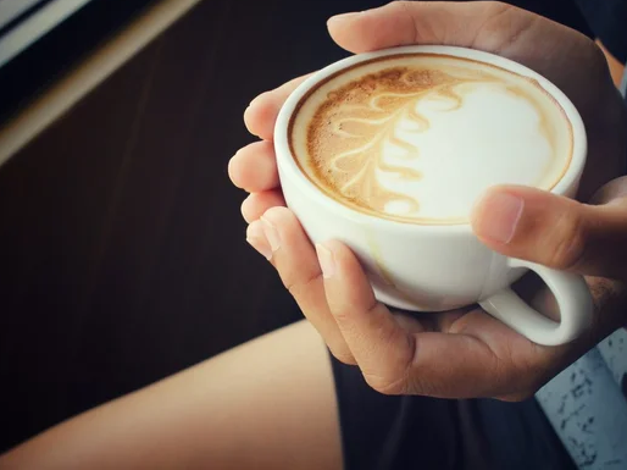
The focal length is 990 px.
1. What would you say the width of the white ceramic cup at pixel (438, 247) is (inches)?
A gripper closing on the white ceramic cup at pixel (438, 247) needs an opening of about 4.5 inches.
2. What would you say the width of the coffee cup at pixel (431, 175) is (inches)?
A gripper closing on the coffee cup at pixel (431, 175) needs an opening of about 3.3 inches.
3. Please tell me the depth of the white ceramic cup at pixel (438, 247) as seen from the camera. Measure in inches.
The depth of the white ceramic cup at pixel (438, 247) is 11.5 inches.
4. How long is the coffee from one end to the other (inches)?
The true length of the coffee, not its pixel size, is 3.7 inches.
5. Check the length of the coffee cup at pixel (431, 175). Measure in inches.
Physically, the coffee cup at pixel (431, 175) is about 4.7 inches in length.
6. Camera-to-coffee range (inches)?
From where the picture was taken, the coffee is about 13.1 inches away.
